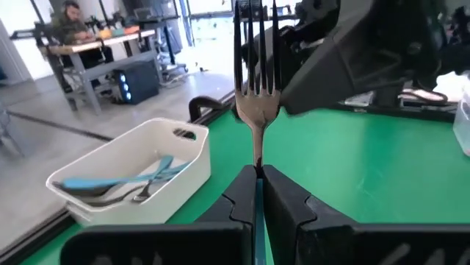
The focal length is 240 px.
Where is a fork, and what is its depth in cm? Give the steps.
Position in the image: (257, 101)
Endpoints: (235, 88), (280, 88)
Apparent span = 280 - 235 = 45 px
Real span ≈ 1.9 cm
Depth = focal length × real span / apparent span = 240 × 1.9 / 45 = 10.1 cm
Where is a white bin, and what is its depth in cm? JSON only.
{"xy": [128, 157], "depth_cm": 40.2}
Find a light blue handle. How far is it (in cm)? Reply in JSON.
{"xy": [81, 183], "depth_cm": 32.2}
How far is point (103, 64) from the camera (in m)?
3.15
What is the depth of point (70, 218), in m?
0.34
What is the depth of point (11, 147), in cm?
255.4
